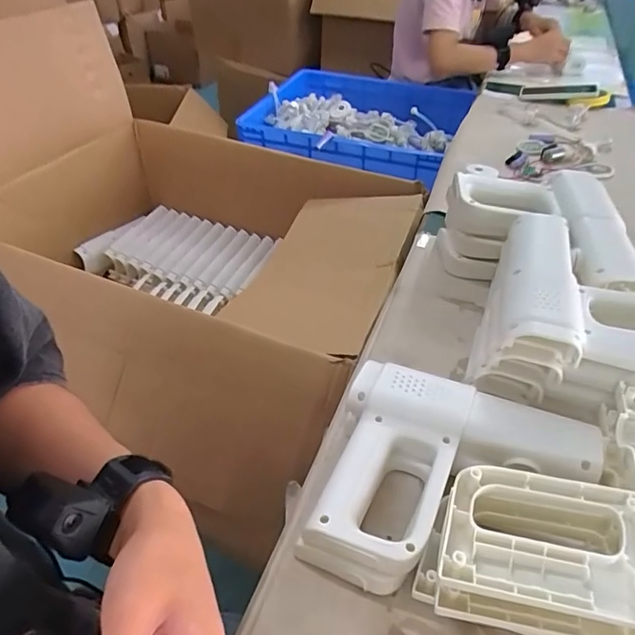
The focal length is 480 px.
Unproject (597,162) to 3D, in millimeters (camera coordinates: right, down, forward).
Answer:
(515, -285, 891)

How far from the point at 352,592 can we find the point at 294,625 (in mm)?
48

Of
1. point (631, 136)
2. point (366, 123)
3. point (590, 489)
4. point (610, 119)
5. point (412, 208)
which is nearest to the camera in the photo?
point (590, 489)

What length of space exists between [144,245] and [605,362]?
34.72 inches

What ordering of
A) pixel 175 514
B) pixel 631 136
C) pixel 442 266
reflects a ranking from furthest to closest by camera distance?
1. pixel 631 136
2. pixel 442 266
3. pixel 175 514

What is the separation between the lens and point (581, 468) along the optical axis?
0.377 m

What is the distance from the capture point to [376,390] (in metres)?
0.428

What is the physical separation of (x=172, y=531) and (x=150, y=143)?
0.948 meters

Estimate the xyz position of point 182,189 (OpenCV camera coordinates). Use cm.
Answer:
(-30.6, -28.9, 109.6)

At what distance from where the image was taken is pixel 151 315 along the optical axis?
58.9cm

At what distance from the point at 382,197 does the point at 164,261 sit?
45.2cm

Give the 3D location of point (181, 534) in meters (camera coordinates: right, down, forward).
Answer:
(-0.079, 0.126, 0.281)

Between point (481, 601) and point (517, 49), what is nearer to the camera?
point (481, 601)

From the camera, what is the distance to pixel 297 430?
22.34 inches

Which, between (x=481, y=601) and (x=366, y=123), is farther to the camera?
(x=366, y=123)

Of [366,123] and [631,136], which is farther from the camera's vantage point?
[366,123]

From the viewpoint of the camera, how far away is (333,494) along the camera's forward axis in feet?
1.191

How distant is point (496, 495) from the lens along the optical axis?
1.166 ft

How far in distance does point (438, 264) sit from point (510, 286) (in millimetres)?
176

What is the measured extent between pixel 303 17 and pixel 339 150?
1.305 metres

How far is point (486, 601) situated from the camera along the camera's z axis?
1.014ft

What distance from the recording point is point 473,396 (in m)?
0.426

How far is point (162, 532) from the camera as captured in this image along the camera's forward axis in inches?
10.71
